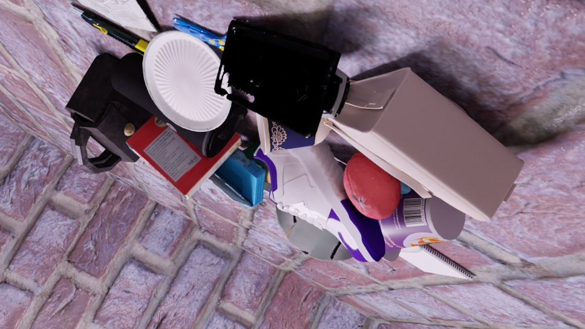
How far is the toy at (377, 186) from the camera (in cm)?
74.9
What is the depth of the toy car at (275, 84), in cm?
62.6
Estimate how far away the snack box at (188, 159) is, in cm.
96.7
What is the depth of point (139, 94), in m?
0.864
